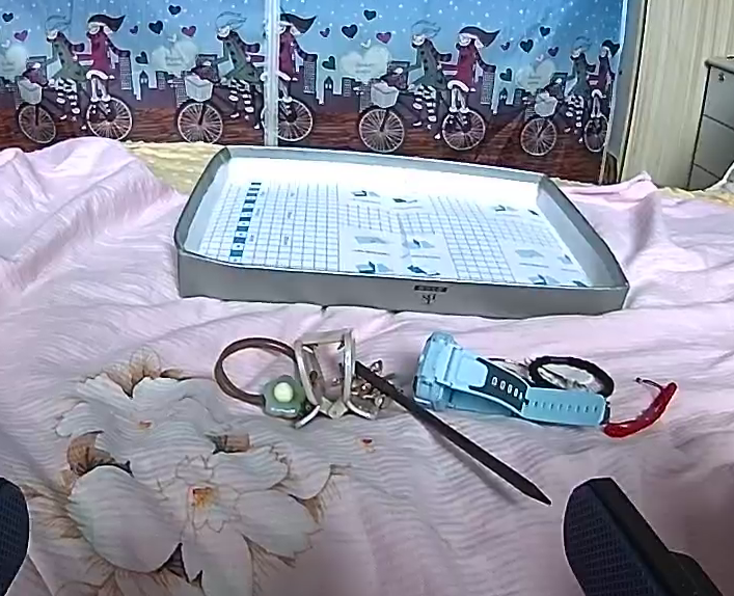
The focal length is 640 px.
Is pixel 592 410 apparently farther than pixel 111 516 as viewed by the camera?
Yes

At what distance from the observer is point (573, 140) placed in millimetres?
1369

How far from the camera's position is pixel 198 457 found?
259 millimetres

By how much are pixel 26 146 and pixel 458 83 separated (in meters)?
0.927

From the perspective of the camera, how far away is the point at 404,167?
664 mm

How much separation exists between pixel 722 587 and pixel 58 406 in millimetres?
336

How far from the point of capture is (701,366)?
42.9cm

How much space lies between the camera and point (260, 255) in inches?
20.06

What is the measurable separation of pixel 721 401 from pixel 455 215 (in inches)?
12.55

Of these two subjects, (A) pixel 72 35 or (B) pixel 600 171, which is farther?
(B) pixel 600 171

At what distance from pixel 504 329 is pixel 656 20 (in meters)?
1.221

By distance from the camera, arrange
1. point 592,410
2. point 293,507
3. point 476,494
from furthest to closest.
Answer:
point 592,410 > point 476,494 > point 293,507

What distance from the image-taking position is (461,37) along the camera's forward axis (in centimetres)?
119.2

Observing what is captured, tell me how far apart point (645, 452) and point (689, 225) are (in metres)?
0.433

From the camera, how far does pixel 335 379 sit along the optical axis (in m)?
0.378

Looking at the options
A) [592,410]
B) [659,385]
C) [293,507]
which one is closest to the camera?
[293,507]

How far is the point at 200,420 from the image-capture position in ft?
1.000

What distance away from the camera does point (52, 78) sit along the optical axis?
1137mm

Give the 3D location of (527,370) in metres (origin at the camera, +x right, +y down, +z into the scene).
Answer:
(0.108, 0.048, 0.416)

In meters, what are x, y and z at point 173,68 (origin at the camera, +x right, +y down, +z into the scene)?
(-0.373, -0.457, 1.161)

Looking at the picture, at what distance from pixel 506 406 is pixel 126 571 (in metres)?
0.229

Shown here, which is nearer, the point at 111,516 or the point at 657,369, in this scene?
the point at 111,516

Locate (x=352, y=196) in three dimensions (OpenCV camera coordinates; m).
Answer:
(-0.014, -0.100, 0.629)
